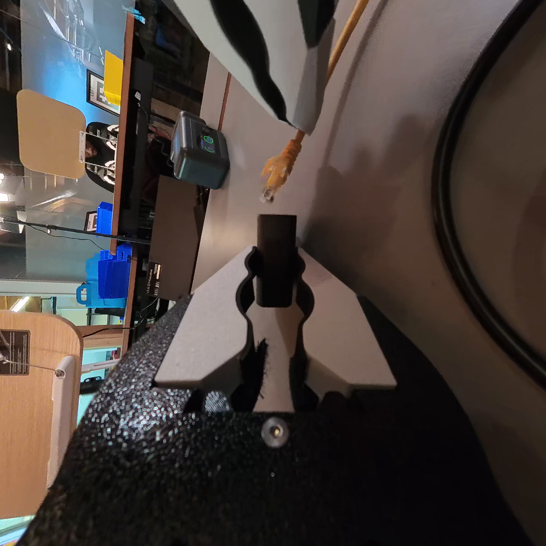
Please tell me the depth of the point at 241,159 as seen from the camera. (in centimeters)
26.3 centimeters

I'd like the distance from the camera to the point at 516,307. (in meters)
0.070 meters

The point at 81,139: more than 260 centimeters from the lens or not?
No

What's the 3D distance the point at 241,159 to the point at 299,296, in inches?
8.5 inches

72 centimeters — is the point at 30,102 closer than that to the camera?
No

